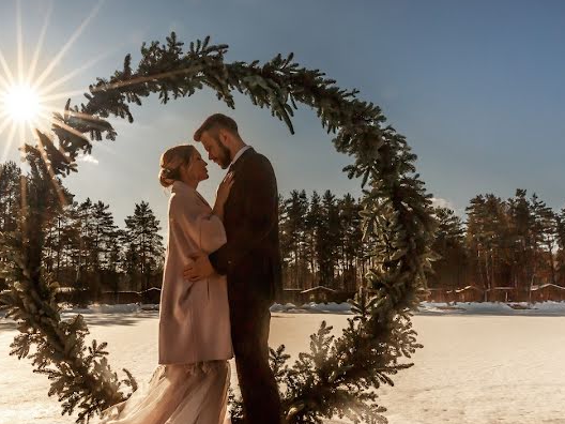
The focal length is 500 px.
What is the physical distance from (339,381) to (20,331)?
2497 millimetres

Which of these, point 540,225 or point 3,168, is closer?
point 3,168

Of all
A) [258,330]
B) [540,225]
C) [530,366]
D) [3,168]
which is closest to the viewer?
[258,330]

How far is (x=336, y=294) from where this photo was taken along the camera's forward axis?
51778mm

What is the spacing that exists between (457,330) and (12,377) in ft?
59.0

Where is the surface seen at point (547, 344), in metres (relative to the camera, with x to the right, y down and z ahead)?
(8.04, 4.14, 16.77)

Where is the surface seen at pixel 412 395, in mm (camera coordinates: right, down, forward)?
(2197, 3178, 8926)

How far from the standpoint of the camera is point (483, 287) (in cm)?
6730

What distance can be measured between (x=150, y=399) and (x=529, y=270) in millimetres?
74785

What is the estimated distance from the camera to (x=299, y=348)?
1474 cm

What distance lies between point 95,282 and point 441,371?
46.6m

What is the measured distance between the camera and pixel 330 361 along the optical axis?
157 inches

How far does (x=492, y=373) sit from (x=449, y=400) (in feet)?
10.4

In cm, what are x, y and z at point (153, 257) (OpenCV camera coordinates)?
(-1664, 586, 6272)

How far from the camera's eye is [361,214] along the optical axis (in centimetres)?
428

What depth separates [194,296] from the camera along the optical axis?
10.5 feet

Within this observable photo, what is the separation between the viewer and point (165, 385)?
10.5 feet

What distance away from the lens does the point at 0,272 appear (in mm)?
3467

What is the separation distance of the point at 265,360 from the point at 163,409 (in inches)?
29.5

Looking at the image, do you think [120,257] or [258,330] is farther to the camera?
[120,257]

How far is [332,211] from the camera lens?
63841mm

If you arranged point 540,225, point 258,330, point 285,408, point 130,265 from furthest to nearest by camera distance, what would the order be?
point 540,225 > point 130,265 > point 285,408 > point 258,330

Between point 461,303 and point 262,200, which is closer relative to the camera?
point 262,200
